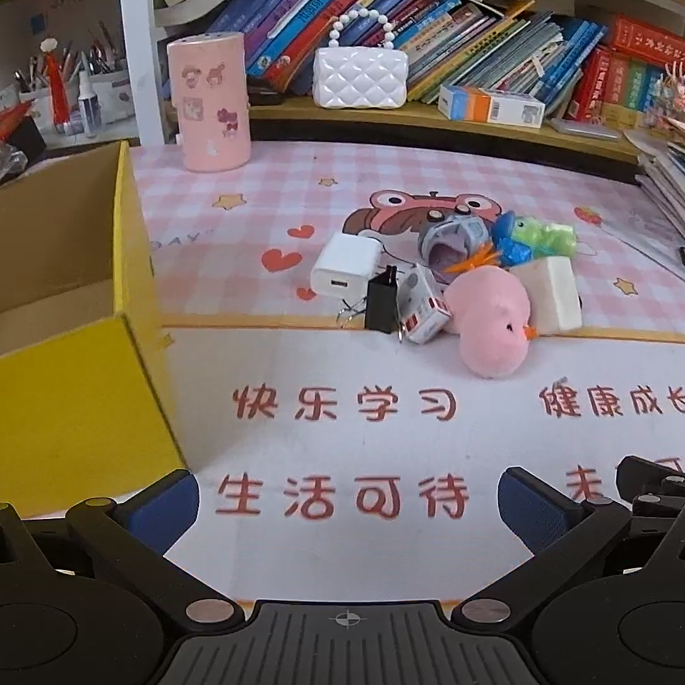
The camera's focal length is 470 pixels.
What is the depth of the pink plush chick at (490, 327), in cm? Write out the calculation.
Physical span ≈ 7.6 cm
Edges: (479, 267), (500, 378)
Span in pixels = √((500 - 479)² + (378 - 267)²) = 113 px
Depth = focal length × physical span / span in pixels = 470 × 7.6 / 113 = 31.6 cm
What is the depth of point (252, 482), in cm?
25.0
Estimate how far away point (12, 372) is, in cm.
15.2
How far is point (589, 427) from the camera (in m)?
0.28
